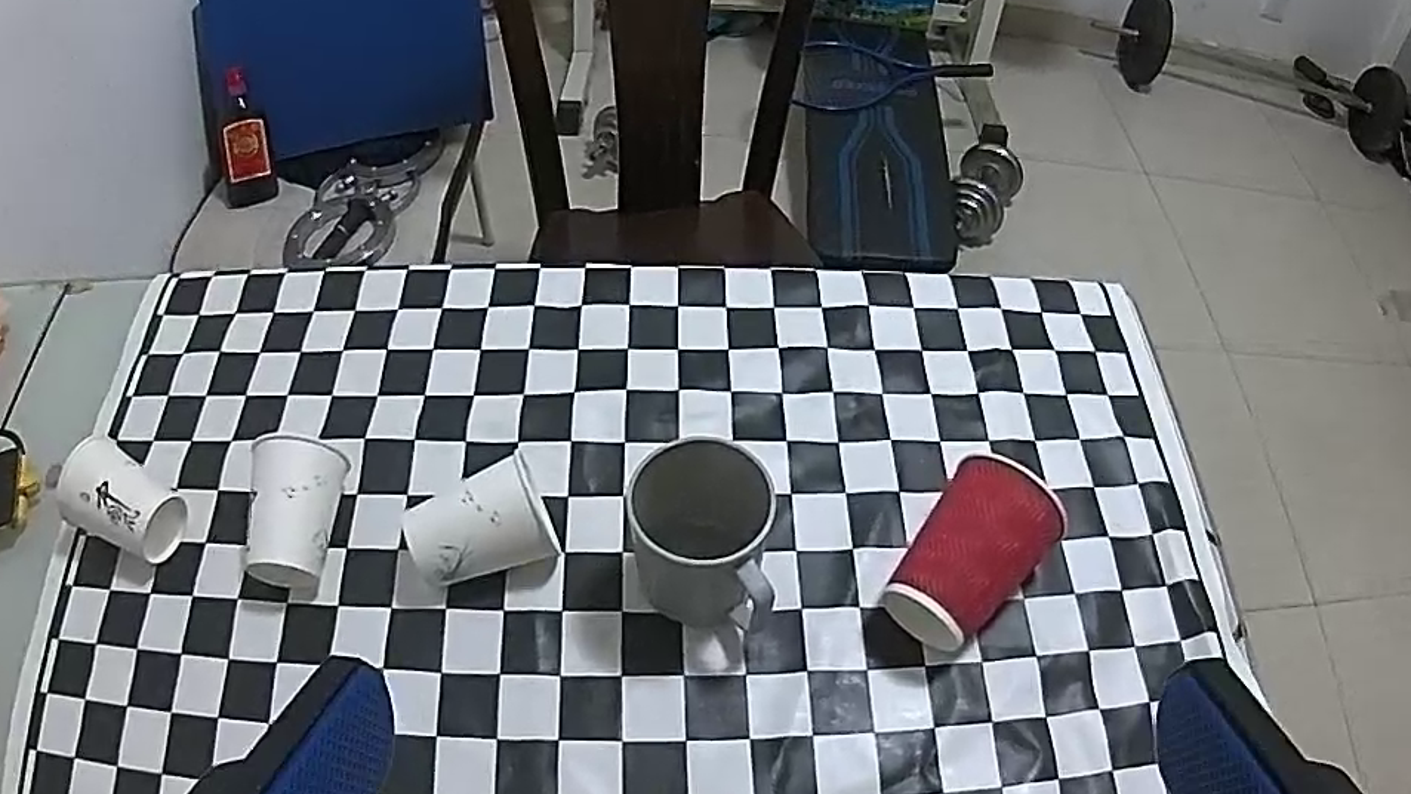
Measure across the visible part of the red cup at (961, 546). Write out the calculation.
Real size ≈ 7.8 cm
Edge pixels: (923, 523), (1024, 585)
Size in the image = √((1024 − 923)² + (585 − 523)²) = 119 px
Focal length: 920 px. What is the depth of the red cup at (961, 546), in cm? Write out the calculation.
Distance = focal length × real size / size in the image = 920 × 7.8 / 119 = 60.3 cm
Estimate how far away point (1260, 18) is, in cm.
241.0
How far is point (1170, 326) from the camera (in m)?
1.83
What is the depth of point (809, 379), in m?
0.72
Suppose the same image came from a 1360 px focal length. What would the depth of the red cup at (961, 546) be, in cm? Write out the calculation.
Distance = focal length × real size / size in the image = 1360 × 7.8 / 119 = 89.1 cm
